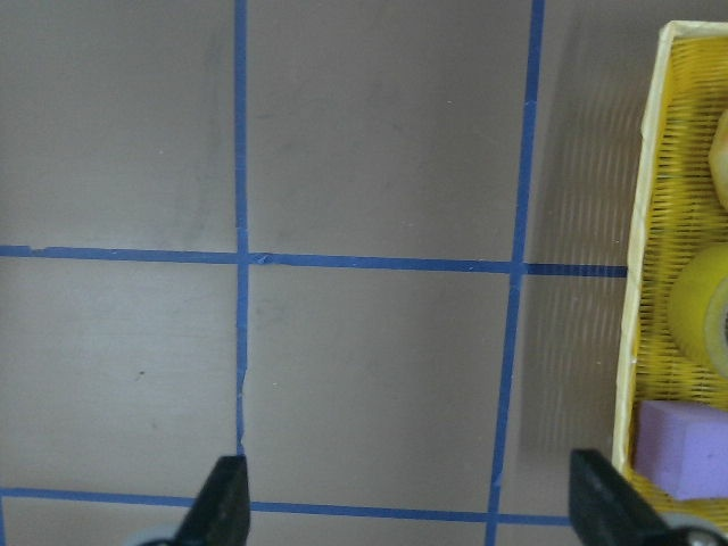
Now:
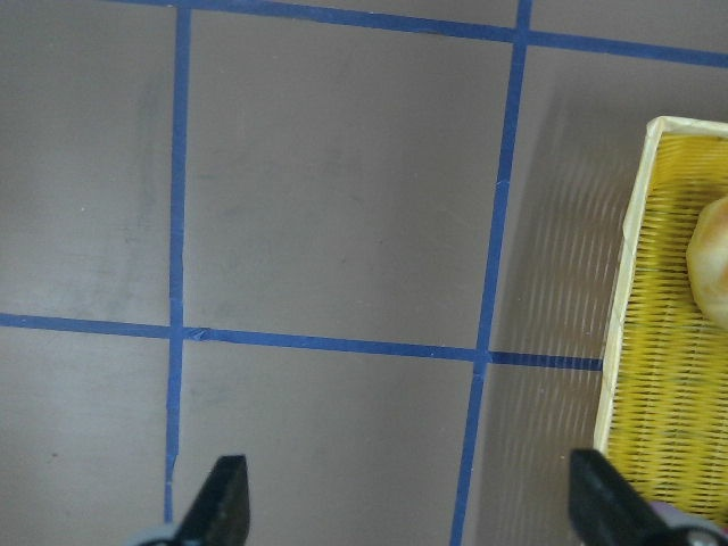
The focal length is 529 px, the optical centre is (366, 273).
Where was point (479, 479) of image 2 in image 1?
[521, 385]
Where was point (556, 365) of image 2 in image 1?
[589, 274]
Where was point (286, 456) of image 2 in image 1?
[343, 368]
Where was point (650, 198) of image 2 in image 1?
[670, 107]
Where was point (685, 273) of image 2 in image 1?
[709, 177]
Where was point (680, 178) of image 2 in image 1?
[699, 85]
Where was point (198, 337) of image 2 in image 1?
[262, 261]
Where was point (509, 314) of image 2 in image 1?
[541, 227]
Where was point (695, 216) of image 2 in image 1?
[715, 122]
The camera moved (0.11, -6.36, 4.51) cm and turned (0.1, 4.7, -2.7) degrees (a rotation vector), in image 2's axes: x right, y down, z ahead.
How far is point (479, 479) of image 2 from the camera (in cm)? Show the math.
Match in image 1: (521, 385)
Lens distortion: small
Without the rotation = (521, 385) rotated by (-0.1, -4.7, 2.7) degrees = (470, 390)
Disparity in y = 390 - 479 = -89 px
Pixels from centre = 390 - 273 = 117 px
Depth = (focal length * move down - pixels from centre * move ahead) / disparity = (529 * (-6.36) - 117 * 4.51) / (-89) = (-3364.44 - 527.67) / (-89) = -3892.11 / (-89) = 43.7 cm
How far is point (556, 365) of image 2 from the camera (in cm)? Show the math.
Match in image 1: (589, 274)
Lens distortion: small
Without the rotation = (589, 274) rotated by (-0.1, -4.7, 2.7) degrees = (539, 284)
Disparity in y = 284 - 365 = -81 px
Pixels from centre = 284 - 273 = 11 px
Depth = (focal length * move down - pixels from centre * move ahead) / disparity = (529 * (-6.36) - 11 * 4.51) / (-81) = (-3364.44 - 49.61) / (-81) = -3414.05 / (-81) = 42.1 cm
